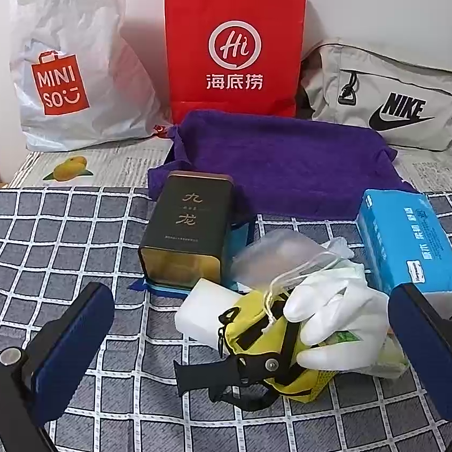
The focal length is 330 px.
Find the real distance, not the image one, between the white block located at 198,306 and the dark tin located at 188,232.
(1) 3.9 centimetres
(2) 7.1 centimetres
2
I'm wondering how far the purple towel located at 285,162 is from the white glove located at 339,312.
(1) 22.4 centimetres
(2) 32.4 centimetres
2
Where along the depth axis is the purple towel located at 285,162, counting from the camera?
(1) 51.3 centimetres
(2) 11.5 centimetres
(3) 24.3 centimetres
1
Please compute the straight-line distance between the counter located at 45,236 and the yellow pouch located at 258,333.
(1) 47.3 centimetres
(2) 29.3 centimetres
2
